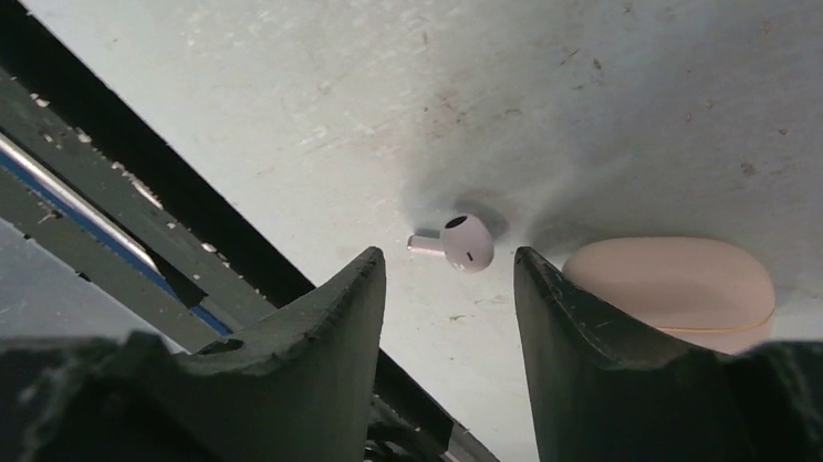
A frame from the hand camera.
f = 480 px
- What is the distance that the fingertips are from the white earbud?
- Close to 0.3 inches.
